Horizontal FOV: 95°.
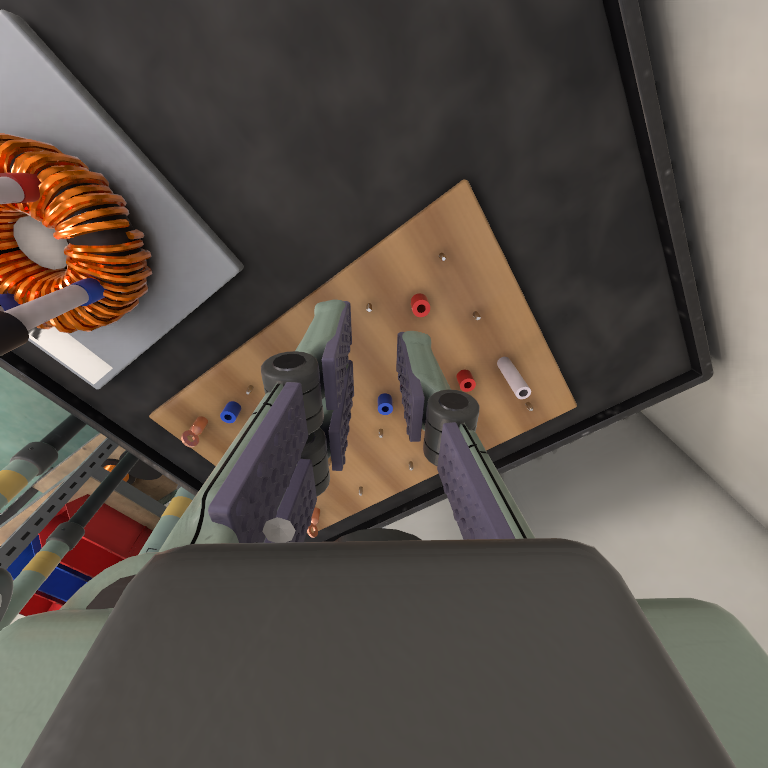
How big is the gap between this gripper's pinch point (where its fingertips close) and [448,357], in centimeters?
15.2

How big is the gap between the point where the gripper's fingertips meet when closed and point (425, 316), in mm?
135

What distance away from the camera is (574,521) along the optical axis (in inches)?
19.85

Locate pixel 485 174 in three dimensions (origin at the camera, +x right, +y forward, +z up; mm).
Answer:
(63, 214, 130)

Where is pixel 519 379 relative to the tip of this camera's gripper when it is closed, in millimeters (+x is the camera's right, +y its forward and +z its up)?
(99, 113, -1)

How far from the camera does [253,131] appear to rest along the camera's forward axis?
20.1 centimetres

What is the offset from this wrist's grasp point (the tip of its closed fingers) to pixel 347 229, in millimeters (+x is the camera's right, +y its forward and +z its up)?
(-21, 97, 98)

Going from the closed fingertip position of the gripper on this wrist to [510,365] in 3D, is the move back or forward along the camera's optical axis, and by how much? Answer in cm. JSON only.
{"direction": "forward", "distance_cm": 13.0}

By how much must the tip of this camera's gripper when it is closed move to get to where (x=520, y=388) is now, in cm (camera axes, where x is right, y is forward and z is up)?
(9.7, 10.5, -0.8)

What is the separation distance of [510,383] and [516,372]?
0.011 meters

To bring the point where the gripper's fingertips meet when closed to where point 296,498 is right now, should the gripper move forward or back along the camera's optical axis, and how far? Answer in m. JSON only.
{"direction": "back", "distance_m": 0.045}

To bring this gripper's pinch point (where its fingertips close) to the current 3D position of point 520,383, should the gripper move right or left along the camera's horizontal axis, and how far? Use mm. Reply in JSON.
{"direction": "right", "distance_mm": 99}

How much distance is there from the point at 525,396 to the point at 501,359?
42 mm

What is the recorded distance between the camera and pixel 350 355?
10.67 inches

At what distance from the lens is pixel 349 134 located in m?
0.202

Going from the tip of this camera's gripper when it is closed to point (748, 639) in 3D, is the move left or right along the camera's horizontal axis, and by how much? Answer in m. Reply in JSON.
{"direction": "right", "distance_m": 0.042}

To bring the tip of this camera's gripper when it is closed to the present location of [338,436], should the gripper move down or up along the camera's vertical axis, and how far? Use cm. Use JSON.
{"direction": "down", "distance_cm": 2.1}

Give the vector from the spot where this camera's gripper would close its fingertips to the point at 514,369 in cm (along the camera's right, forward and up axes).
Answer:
(10.0, 12.5, 0.6)

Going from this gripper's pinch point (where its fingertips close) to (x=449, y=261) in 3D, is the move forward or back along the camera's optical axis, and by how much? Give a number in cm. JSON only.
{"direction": "forward", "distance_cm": 10.2}
